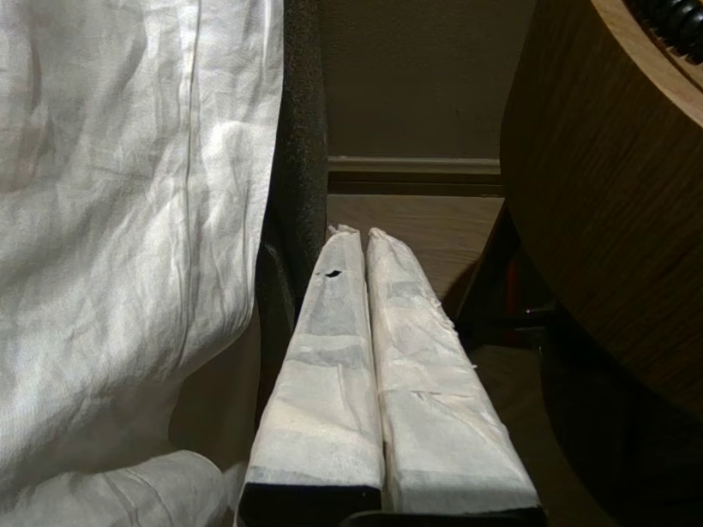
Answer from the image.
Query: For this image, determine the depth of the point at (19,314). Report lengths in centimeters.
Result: 15.1 cm
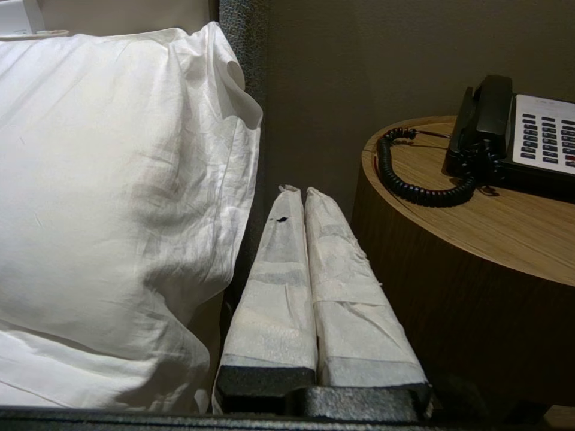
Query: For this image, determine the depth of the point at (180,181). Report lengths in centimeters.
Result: 36.6 cm
